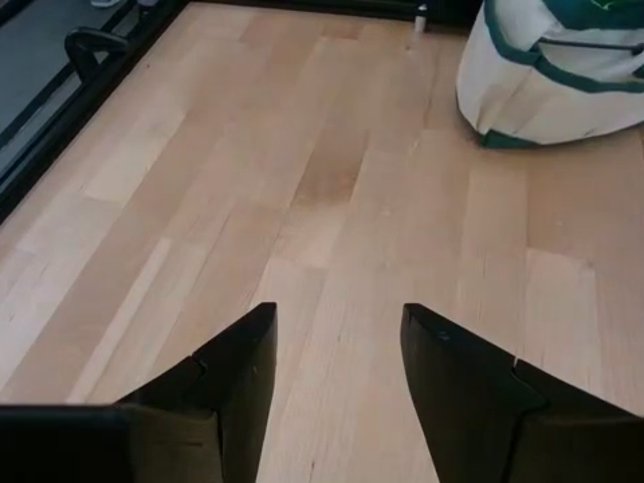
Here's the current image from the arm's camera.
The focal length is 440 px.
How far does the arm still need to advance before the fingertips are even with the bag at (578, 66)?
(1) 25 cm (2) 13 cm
(1)
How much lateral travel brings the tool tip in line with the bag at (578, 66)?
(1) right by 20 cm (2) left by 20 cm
(1)
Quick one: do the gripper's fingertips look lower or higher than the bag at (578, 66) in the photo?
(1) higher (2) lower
(2)
